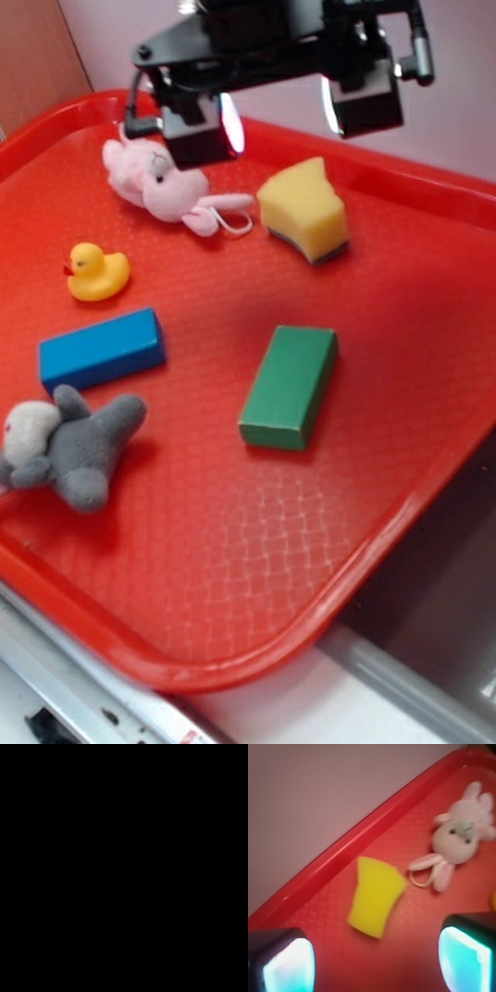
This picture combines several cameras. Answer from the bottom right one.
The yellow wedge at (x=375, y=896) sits 139 mm from the camera.
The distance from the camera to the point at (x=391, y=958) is 139 mm.
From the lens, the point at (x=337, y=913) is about 154 mm away.
